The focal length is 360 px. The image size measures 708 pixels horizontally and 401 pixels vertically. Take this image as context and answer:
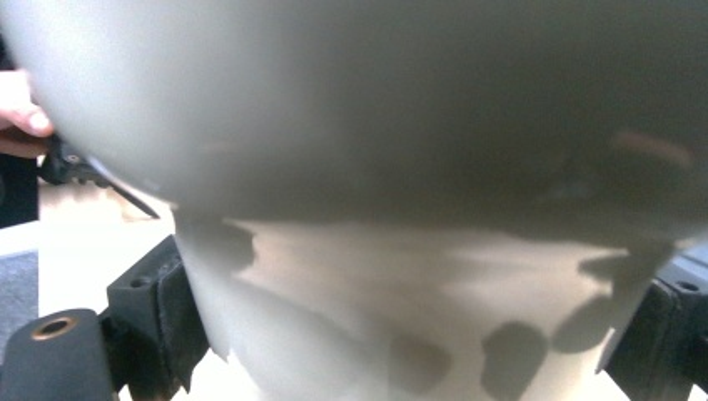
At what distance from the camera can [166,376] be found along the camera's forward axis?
6.6 cm

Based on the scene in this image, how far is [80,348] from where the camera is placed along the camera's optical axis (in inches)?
2.15

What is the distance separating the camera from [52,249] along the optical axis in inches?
9.63

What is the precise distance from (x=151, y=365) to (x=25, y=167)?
37.4 centimetres

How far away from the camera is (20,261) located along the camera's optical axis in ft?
3.65

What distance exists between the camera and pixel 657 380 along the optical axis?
6.5 cm

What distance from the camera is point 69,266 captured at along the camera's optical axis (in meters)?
0.23

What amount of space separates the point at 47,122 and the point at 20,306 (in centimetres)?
107.8

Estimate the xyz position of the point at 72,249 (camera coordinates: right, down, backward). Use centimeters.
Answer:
(-19.2, 3.4, -24.6)

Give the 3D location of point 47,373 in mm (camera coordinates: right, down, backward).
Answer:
(-43, 24, -50)

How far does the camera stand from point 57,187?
1.024 ft

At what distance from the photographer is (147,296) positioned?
63mm

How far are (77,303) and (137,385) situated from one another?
184 millimetres

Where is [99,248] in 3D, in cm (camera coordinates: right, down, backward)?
(-17.5, 3.3, -24.8)

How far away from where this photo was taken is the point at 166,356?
6.6 cm
